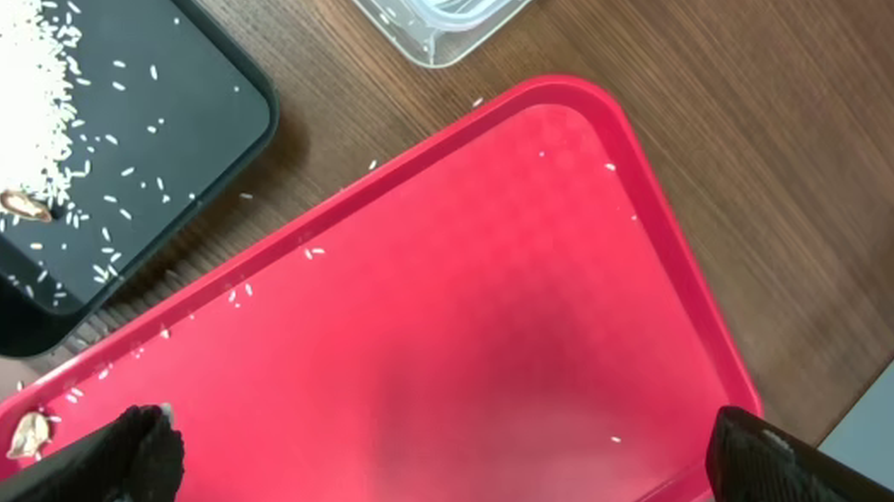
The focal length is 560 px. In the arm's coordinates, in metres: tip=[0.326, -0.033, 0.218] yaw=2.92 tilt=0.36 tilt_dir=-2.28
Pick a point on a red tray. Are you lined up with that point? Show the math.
Red tray: at (446, 373)
Where the gripper would land: (374, 242)
Gap right in the picture ≈ 0.043 m
Gap up in the picture ≈ -0.082 m
Picture right, in the arm's axes = (cos(yaw), sin(yaw)) = (cos(2.92), sin(2.92)) = (-0.976, 0.220)
Picture up, in the arm's axes = (-sin(yaw), cos(yaw)) = (-0.220, -0.976)
Move = gap right · picture right + gap up · picture up = 0.043 · (-0.976, 0.220) + (-0.082) · (-0.220, -0.976) = (-0.024, 0.089) m
New position = tip + move = (0.326, -0.033) + (-0.024, 0.089) = (0.302, 0.056) m
Distance to move = √((-0.024)² + 0.089²) = 0.092 m
Lined up (within 0.02 m)? 0.092 ≥ 0.02, so no
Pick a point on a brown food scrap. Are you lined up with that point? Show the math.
Brown food scrap: at (17, 202)
Where the gripper would land: (374, 242)
Gap right in the picture ≈ -0.184 m
Gap up in the picture ≈ 0.024 m
Picture right, in the arm's axes = (cos(yaw), sin(yaw)) = (cos(2.92), sin(2.92)) = (-0.976, 0.220)
Picture up, in the arm's axes = (-sin(yaw), cos(yaw)) = (-0.220, -0.976)
Move = gap right · picture right + gap up · picture up = -0.184 · (-0.976, 0.220) + 0.024 · (-0.220, -0.976) = (0.174, -0.064) m
New position = tip + move = (0.326, -0.033) + (0.174, -0.064) = (0.500, -0.097) m
Distance to move = √(0.174² + (-0.064)²) = 0.185 m
Lined up (within 0.02 m)? 0.185 ≥ 0.02, so no
